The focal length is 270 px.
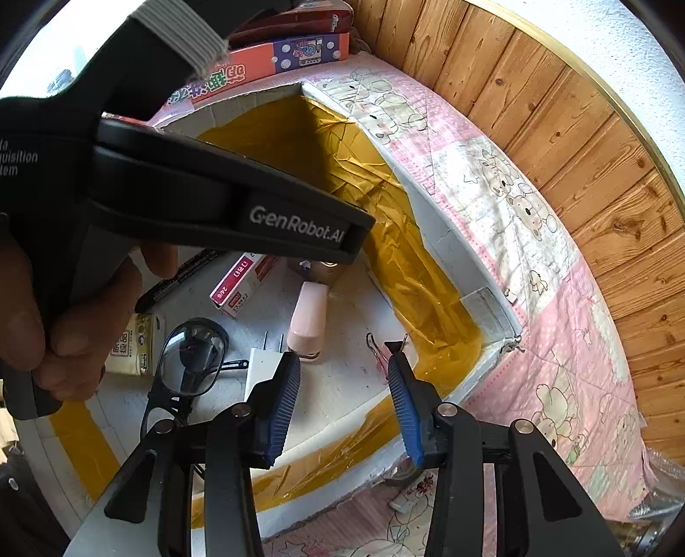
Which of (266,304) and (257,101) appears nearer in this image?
(257,101)

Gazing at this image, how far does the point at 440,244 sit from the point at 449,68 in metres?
0.458

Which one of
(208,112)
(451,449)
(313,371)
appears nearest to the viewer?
(451,449)

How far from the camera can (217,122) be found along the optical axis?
15.5cm

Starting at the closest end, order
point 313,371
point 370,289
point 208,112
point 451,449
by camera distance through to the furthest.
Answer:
point 451,449
point 208,112
point 313,371
point 370,289

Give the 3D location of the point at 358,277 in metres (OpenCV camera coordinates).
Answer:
(0.014, -0.001, 0.240)

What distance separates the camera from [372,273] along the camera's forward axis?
23.7cm

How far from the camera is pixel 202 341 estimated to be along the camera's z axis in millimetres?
194

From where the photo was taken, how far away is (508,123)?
339 millimetres

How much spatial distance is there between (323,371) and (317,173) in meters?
0.159

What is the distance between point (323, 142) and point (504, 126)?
0.379 m

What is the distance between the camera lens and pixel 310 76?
14.43 inches

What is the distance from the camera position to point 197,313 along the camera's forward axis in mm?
208

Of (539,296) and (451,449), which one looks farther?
(539,296)

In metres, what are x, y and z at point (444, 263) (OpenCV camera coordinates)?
(0.061, -0.009, 0.150)

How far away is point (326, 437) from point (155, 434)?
15.1 cm

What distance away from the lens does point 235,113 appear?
0.158 m

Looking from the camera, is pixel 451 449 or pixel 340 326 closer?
pixel 451 449

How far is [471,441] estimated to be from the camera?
0.061m

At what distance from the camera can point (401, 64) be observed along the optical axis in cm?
42.8

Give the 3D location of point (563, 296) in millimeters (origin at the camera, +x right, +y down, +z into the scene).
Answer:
(310, 23, 278)

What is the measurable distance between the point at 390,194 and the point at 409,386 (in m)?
0.116
